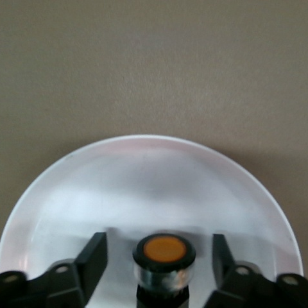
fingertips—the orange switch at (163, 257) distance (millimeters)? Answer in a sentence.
The orange switch at (163, 257) is located 23mm from the end effector's fingertips.
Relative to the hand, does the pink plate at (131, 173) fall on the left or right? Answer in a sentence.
Relative to the end effector, the pink plate at (131, 173) falls on the left.
